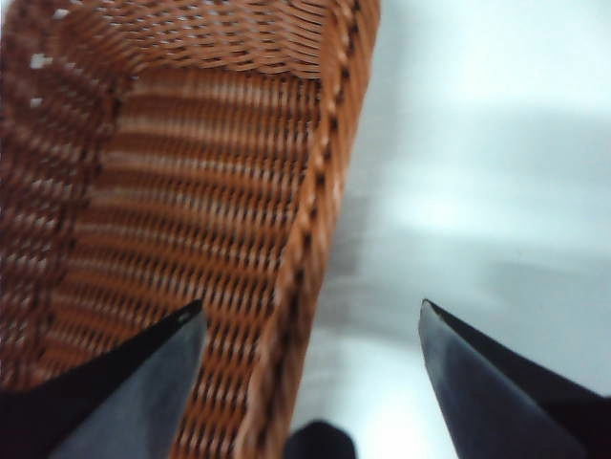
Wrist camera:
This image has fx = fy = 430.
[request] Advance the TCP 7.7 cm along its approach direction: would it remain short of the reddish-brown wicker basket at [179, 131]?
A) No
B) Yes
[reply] B)
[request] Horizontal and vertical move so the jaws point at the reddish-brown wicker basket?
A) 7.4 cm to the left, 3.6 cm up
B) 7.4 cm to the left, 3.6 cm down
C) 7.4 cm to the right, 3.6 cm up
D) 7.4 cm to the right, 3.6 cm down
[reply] A)
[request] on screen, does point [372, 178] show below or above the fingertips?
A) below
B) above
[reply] B)
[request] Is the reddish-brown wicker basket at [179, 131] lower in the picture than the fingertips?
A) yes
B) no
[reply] B)
